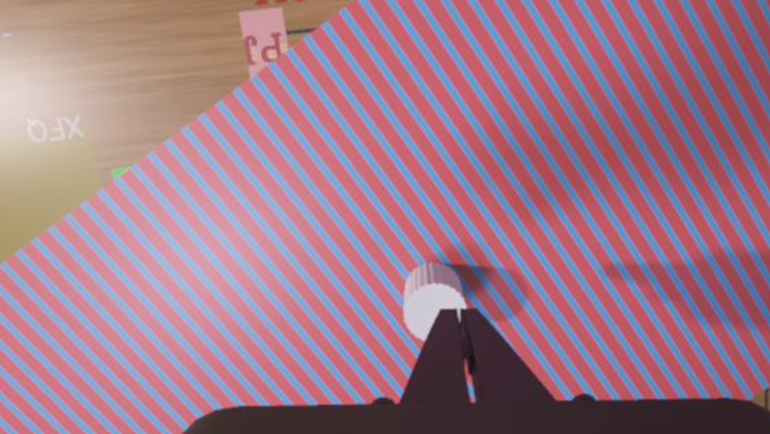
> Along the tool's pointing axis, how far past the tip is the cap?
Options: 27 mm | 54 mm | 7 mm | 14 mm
27 mm
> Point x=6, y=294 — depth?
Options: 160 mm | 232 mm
160 mm
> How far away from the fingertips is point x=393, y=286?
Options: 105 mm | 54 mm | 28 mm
54 mm
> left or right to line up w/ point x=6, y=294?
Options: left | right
left
